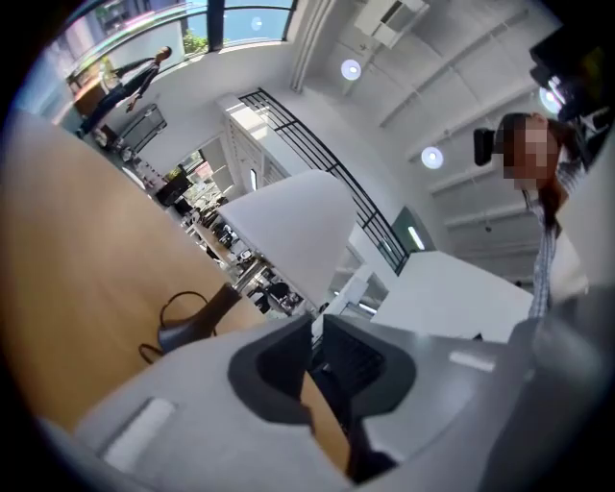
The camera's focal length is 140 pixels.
Query: Would the spot at x=261, y=176 be more than 20 feet from the camera in this shot?
Result: no
Query: Compare the depth of the spot at x=368, y=130 and the spot at x=433, y=163; which is closer to the camera?
Result: the spot at x=433, y=163
Query: What's the camera's distance to the lamp at x=287, y=231? Use feet.
Result: It's 0.5 feet away.
